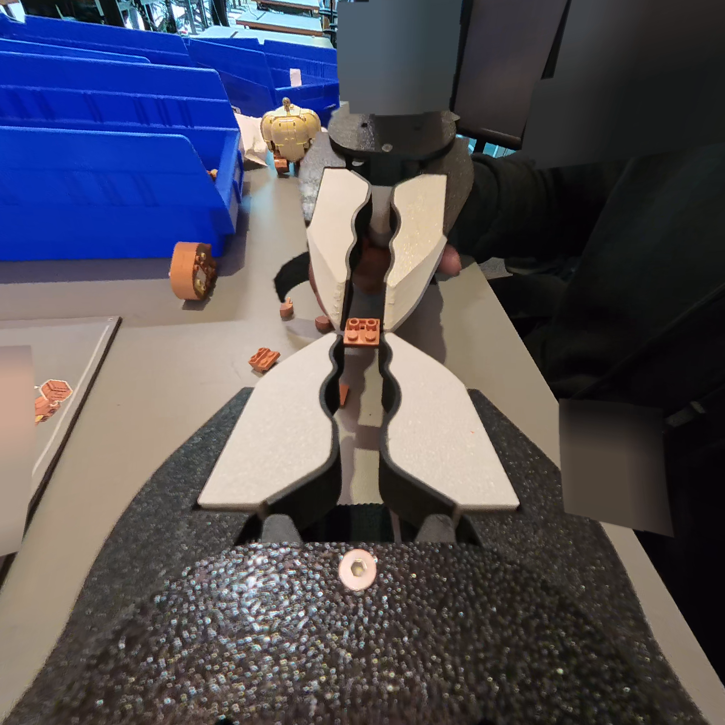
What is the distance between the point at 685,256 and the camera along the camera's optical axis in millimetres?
197

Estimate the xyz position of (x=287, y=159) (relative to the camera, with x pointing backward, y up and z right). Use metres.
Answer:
(-0.410, 0.274, -0.102)

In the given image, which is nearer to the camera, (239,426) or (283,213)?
(239,426)

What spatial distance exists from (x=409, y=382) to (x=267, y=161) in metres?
0.488

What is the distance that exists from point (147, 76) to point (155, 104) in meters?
0.022

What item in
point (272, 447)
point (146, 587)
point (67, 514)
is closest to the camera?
point (146, 587)

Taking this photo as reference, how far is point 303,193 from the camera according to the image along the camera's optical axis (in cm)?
16.2

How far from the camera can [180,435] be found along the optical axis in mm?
183

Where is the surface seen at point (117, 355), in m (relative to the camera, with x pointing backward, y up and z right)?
(-0.214, 0.005, -0.172)

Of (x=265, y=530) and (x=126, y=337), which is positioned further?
(x=126, y=337)

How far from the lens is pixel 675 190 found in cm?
21.1

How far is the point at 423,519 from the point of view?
0.069 m

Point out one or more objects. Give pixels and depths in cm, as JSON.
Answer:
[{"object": "small orange-brown studded brick", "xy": [361, 333], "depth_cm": 13.9}, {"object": "grey table", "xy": [157, 392], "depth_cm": 19.9}]

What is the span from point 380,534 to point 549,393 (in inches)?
6.42

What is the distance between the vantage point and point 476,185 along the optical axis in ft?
0.923

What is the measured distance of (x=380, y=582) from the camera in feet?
0.156

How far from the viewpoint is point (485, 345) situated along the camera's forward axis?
0.255m

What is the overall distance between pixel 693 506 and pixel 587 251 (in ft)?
0.695
